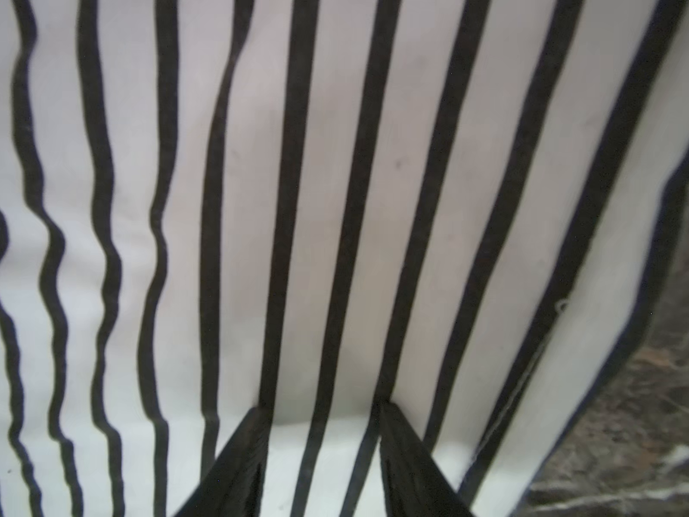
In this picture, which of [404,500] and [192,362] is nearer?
[404,500]

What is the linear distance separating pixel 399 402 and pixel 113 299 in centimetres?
9.6

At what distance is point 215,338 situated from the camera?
0.295 feet

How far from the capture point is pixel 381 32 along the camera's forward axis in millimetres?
67

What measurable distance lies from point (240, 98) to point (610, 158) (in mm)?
92

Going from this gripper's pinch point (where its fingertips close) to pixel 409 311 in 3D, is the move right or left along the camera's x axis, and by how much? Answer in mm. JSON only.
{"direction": "right", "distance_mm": 27}

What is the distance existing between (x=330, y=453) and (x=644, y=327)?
10.1cm

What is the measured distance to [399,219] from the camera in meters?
0.08

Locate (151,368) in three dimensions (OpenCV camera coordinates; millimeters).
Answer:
(-66, 35, 94)

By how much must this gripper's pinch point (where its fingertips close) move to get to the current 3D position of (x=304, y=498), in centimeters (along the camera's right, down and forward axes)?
(-0.8, 3.6, 1.6)

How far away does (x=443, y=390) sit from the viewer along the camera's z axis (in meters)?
0.10

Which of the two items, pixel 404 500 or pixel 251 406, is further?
pixel 251 406

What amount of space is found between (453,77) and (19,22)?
0.347 feet

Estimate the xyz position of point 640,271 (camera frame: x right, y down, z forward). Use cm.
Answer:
(7.7, 0.3, 8.2)

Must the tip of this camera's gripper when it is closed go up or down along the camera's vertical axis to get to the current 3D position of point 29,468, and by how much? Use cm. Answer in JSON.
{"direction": "down", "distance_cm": 3.0}

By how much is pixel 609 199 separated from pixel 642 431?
0.07m

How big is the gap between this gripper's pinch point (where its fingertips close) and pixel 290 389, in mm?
14

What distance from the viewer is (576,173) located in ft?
0.25

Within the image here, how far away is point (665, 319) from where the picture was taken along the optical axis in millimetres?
86

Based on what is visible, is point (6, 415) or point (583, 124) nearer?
point (583, 124)

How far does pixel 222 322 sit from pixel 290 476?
6.2 cm

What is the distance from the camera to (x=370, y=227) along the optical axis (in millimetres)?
80

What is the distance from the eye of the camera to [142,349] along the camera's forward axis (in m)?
0.09

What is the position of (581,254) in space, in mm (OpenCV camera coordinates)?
(63, -1, 82)

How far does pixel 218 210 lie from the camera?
0.257 feet
